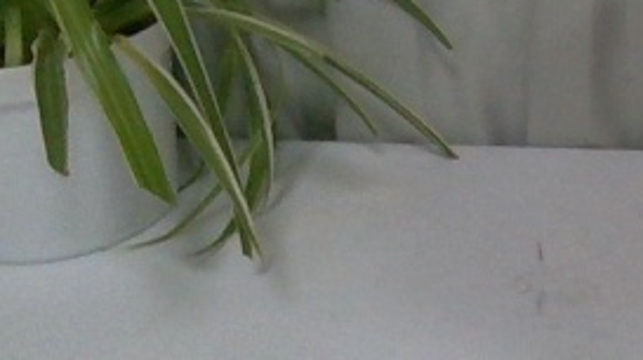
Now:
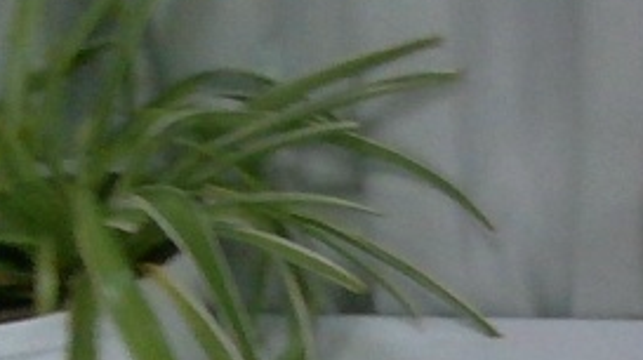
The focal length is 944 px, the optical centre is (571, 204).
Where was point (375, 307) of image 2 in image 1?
[336, 128]
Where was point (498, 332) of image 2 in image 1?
[455, 154]
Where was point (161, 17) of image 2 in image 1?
out of view
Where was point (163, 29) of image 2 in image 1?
out of view
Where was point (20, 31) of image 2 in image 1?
out of view
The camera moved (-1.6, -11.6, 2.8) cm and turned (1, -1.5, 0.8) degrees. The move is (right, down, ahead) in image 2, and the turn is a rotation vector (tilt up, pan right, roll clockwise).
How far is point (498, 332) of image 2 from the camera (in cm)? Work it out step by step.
Same point in image 1: (455, 154)
Lens distortion: small
With the camera's turn undone = (455, 154) rotated by (-1, 1.5, -0.8) degrees = (480, 172)
Parallax in y = 172 - 332 = -160 px
Pixels from centre = 172 - 204 = -32 px
Depth = (focal length × move down - pixels from centre × move ahead) / parallax = (944 × (-11.6) - (-32) × 2.8) / (-160) = (-10950.4 - (-89.6)) / (-160) = -10860.8 / (-160) = 67.9 cm
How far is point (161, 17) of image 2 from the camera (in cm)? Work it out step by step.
Same point in image 1: out of view, so can't triangulate
Estimated depth ≈ 57.9 cm
